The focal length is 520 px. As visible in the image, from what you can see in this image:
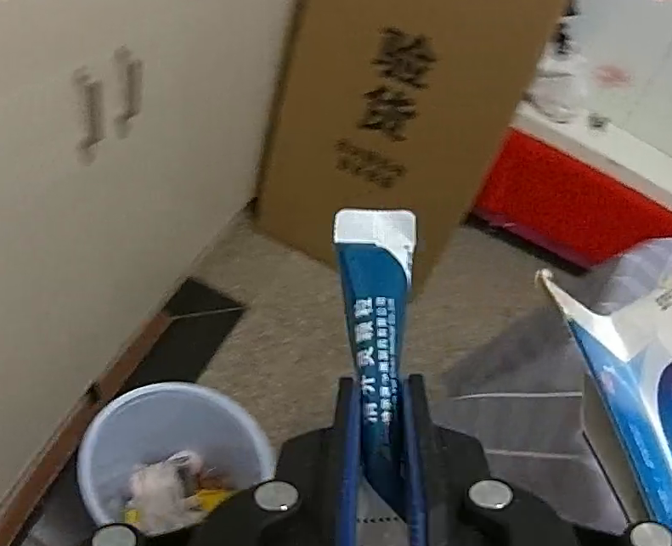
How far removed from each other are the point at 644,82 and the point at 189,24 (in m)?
1.347

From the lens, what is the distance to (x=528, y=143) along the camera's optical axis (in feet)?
4.086

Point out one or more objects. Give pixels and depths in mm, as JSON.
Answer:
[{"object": "blue sachet", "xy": [375, 306], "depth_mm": 131}, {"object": "cardboard box", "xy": [421, 77], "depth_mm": 891}, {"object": "bin", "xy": [171, 443], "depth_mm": 760}, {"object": "red chest", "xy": [574, 196], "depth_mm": 1286}]

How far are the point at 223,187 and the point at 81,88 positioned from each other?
54.3cm

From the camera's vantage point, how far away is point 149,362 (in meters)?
0.972

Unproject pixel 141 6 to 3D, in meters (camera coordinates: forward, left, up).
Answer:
(0.518, 0.230, 0.304)

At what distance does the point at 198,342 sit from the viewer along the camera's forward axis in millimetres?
1028

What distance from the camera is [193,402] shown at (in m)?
0.691

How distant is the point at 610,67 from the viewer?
1332 mm

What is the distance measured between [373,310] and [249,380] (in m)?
0.912

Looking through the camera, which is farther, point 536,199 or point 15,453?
point 536,199

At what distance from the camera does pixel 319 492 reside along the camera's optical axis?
8.4 cm

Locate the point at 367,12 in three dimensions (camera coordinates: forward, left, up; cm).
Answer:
(84.6, -5.0, 46.2)

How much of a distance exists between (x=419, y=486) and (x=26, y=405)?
0.745m

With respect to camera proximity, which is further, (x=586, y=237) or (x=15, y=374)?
(x=586, y=237)

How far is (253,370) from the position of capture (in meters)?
1.019

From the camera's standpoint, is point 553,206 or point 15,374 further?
point 553,206

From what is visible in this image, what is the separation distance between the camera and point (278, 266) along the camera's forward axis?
121.9 cm
